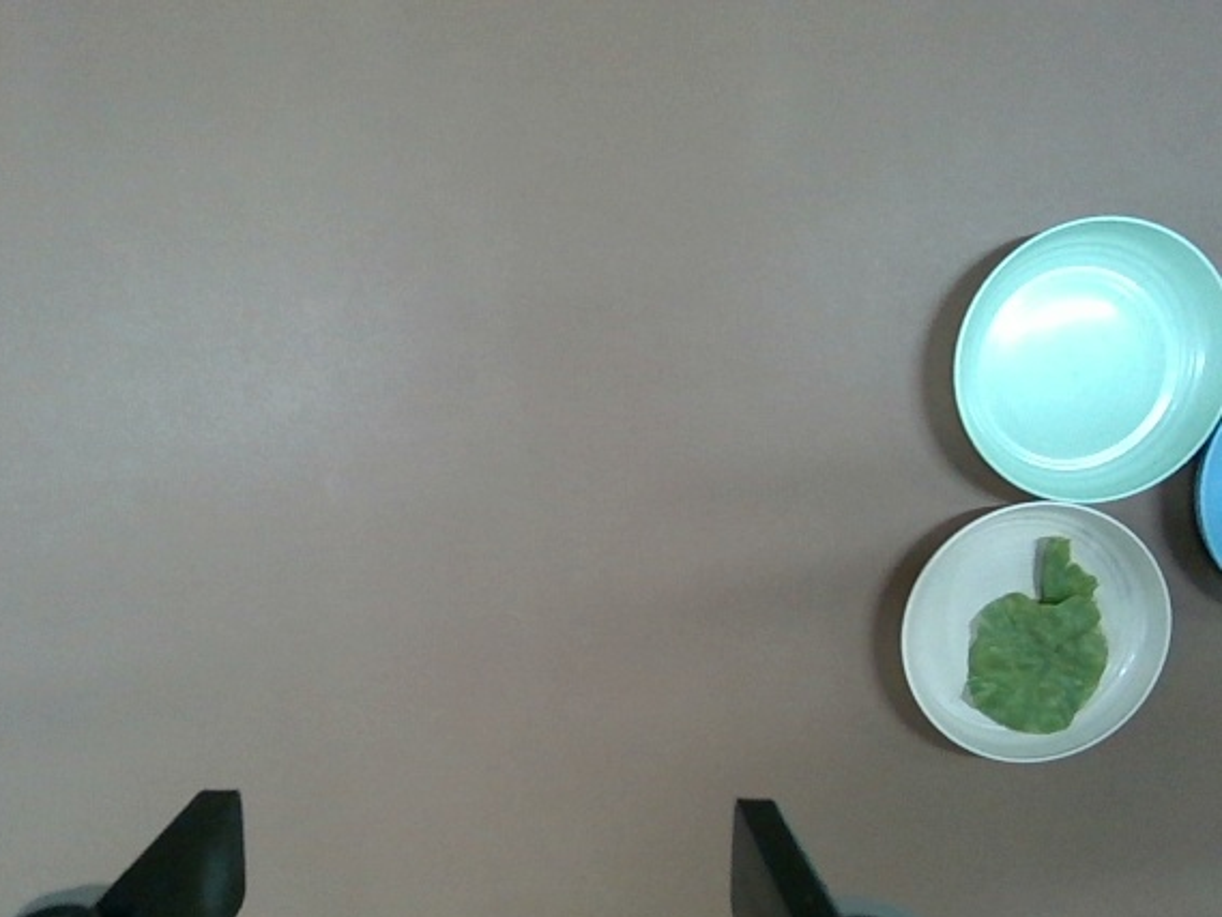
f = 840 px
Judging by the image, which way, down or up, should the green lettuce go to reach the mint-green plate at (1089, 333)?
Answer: Up.
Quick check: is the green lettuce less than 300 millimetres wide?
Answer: Yes.
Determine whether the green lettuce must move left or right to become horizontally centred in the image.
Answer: Left.
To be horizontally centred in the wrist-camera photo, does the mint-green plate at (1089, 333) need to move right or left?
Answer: Left.
